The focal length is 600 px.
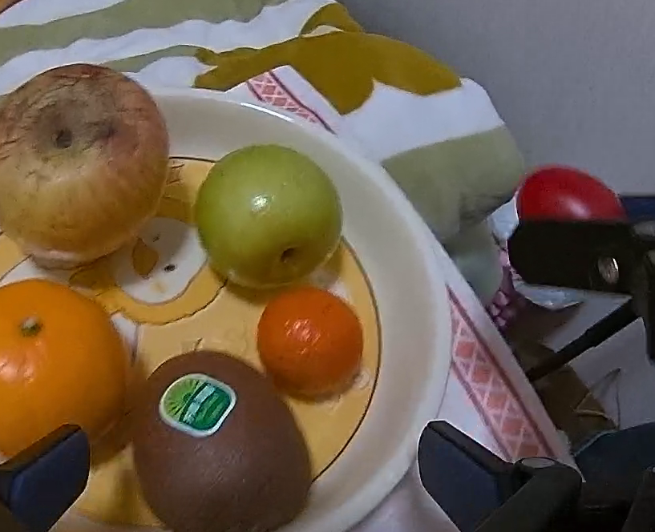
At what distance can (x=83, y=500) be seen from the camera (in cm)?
17.4

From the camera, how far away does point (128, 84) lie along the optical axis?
19.7 centimetres

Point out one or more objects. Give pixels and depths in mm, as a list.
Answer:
- cream bowl (415, 251): 231 mm
- kiwi (219, 459): 156 mm
- blotchy apple (73, 163): 181 mm
- small mandarin (308, 338): 196 mm
- green apple (268, 212): 206 mm

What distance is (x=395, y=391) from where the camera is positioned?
209 millimetres

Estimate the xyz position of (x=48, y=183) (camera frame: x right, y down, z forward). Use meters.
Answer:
(-0.089, -0.028, 0.178)

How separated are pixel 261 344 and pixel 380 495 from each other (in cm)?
6.3

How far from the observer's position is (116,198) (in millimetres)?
188

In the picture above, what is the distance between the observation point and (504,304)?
73.8 centimetres

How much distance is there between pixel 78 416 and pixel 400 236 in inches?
5.49

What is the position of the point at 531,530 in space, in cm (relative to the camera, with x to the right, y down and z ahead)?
(3.1, 3.8, 7.9)

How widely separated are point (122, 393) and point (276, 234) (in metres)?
0.076

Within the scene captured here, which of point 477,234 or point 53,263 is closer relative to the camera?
point 53,263

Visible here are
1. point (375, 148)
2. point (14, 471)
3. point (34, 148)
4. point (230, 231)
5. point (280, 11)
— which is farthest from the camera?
point (280, 11)

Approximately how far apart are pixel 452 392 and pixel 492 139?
315mm

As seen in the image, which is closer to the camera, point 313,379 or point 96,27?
point 313,379

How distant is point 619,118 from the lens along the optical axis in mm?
609

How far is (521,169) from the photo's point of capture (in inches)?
20.10

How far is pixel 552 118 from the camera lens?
27.17 inches
